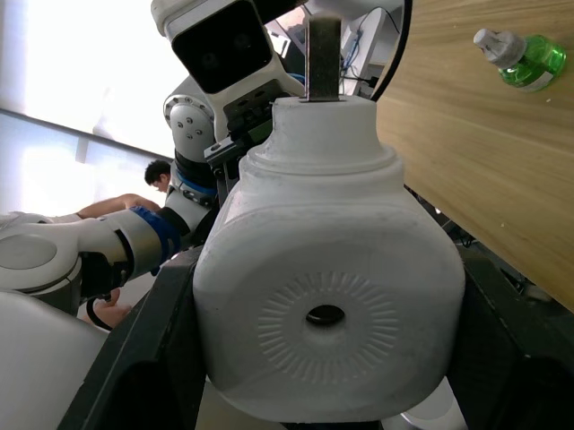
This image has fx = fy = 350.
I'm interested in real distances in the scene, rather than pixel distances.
Euclidean distance point (231, 295) to point (333, 28) - 57 mm
Distance (point (510, 244), point (290, 411)) - 294 mm
3D distance between point (336, 63) and point (436, 182) - 380 mm
nearest to cam (point (333, 28)|point (510, 244)) - Point (333, 28)
depth to point (336, 63) - 72 mm
point (459, 220) depth (from camera) - 361 mm
point (436, 182) depth from viewpoint - 413 mm
point (290, 411) depth value - 80 mm
